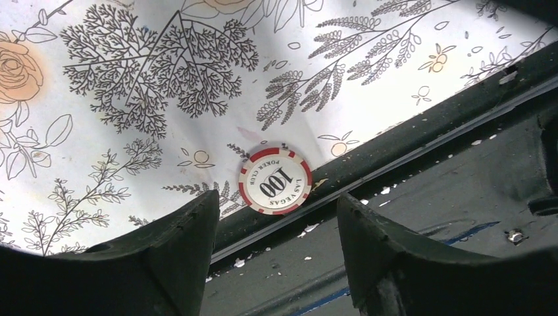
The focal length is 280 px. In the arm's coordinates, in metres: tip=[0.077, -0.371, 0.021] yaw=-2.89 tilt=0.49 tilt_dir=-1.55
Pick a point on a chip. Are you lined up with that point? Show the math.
Chip: at (276, 176)
Where the gripper would land: (274, 188)
Offset right in the image ≈ 0.001 m
Offset up in the image ≈ 0.007 m
Image right, in the arm's axes = (cos(yaw), sin(yaw)) = (cos(-2.89), sin(-2.89)) = (-0.969, -0.249)
Image up, in the arm's axes = (-sin(yaw), cos(yaw)) = (0.249, -0.969)
Move = offset right * image right + offset up * image up = 0.001 * (-0.969, -0.249) + 0.007 * (0.249, -0.969) = (0.001, -0.007) m
Goal = tip + move = (0.077, -0.371) + (0.001, -0.007) = (0.078, -0.378) m
Length of the move = sqrt(0.001^2 + (-0.007)^2) = 0.007 m
Lined up (within 0.02 m)? 0.007 < 0.02, so yes
